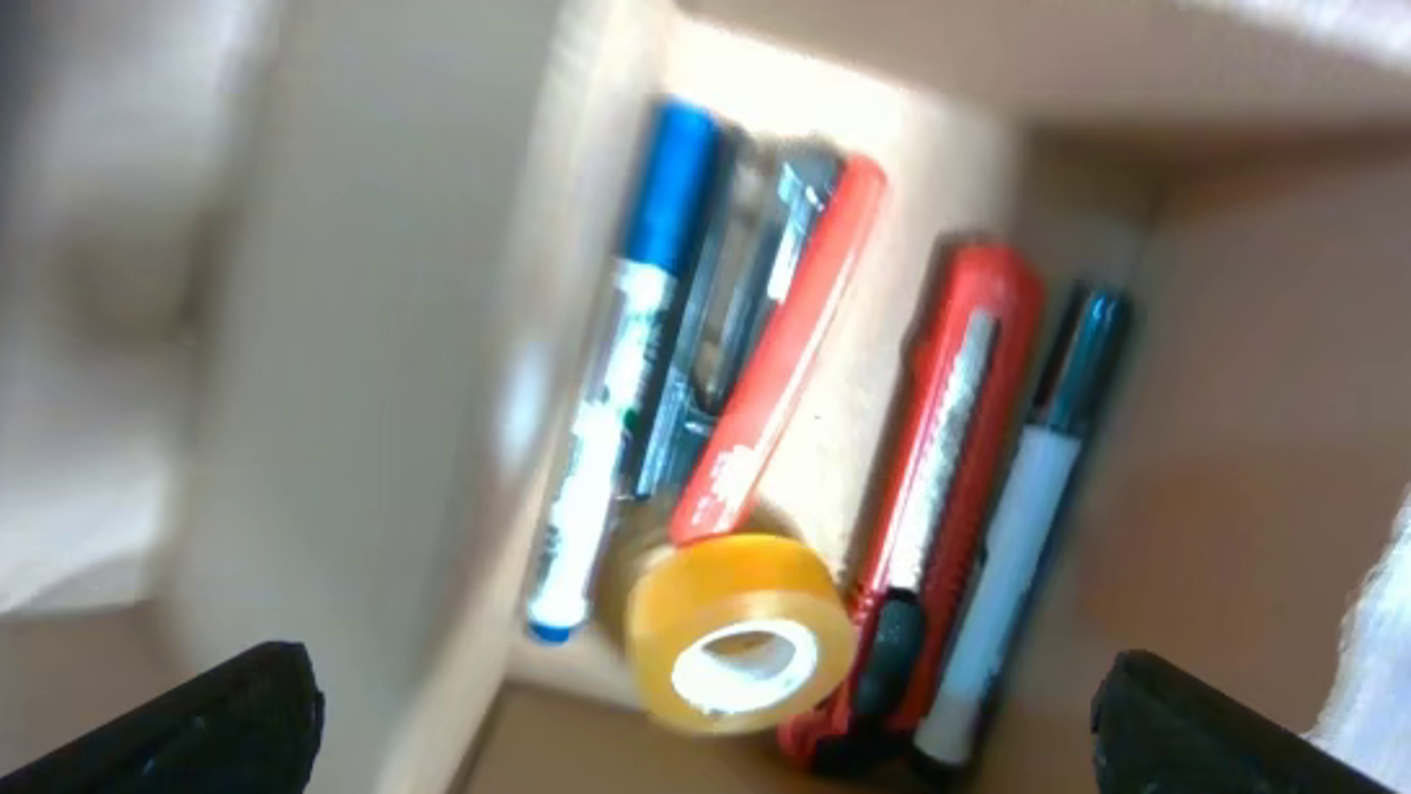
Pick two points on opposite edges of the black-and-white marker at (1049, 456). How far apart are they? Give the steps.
True span ≈ 13.4 cm
Opposite edges: (940, 766), (1109, 288)
Span in pixels = √((1109 - 940)² + (766 - 288)²) = 507 px
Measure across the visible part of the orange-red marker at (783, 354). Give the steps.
True span ≈ 10.1 cm
Opposite edges: (702, 539), (870, 160)
Span in pixels = √((870 - 702)² + (539 - 160)²) = 415 px
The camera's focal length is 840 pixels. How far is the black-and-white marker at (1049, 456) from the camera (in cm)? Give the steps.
Depth = focal length · true span / span in pixels = 840 · 13.4 / 507 = 22.2 cm
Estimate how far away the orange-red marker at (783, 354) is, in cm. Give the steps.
Depth = focal length · true span / span in pixels = 840 · 10.1 / 415 = 20.4 cm
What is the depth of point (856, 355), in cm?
21.4
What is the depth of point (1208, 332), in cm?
18.4
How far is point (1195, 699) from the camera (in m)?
0.081
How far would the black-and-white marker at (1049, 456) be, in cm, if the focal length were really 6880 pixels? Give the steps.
Depth = focal length · true span / span in pixels = 6880 · 13.4 / 507 = 181.8 cm
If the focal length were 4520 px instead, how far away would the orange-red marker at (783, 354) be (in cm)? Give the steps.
Depth = focal length · true span / span in pixels = 4520 · 10.1 / 415 = 110.0 cm
